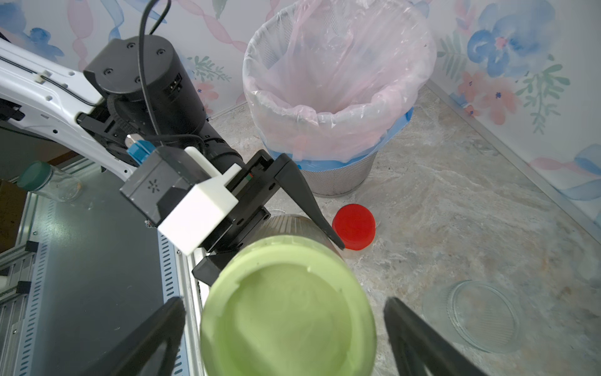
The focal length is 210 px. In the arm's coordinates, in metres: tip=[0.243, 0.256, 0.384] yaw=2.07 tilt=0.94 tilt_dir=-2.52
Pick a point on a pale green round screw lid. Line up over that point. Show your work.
Pale green round screw lid: pixel (286, 321)
Where the gripper would land: (288, 308)
Gap right in the picture ≈ -0.002 m
Gap up in the picture ≈ -0.005 m
Picture right, in the arm's axes = (cos(yaw), sin(yaw)) = (cos(2.07), sin(2.07)) = (-0.479, 0.878)
Picture up, in the arm's axes = (-sin(yaw), cos(yaw)) = (-0.878, -0.479)
Move = gap right · picture right + gap up · picture up = -0.002 · (-0.479, 0.878) + (-0.005) · (-0.878, -0.479) = (0.005, 0.001) m
Target = tip + move = (0.243, 0.256) + (0.005, 0.001) = (0.248, 0.257) m
Length of the move = √(0.005² + 0.001²) = 0.005 m
Already lined up (within 0.02 m)? 0.005 < 0.02, so yes
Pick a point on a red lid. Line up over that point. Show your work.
Red lid: pixel (353, 223)
Where the gripper would land: (288, 308)
Gap right in the picture ≈ 0.070 m
Gap up in the picture ≈ 0.112 m
Picture right, in the arm's axes = (cos(yaw), sin(yaw)) = (cos(2.07), sin(2.07)) = (-0.479, 0.878)
Picture up, in the arm's axes = (-sin(yaw), cos(yaw)) = (-0.878, -0.479)
Move = gap right · picture right + gap up · picture up = 0.070 · (-0.479, 0.878) + 0.112 · (-0.878, -0.479) = (-0.132, 0.008) m
Target = tip + move = (0.243, 0.256) + (-0.132, 0.008) = (0.111, 0.264) m
Length of the move = √((-0.132)² + 0.008²) = 0.132 m
Already lined up (within 0.02 m)? 0.132 ≥ 0.02, so no
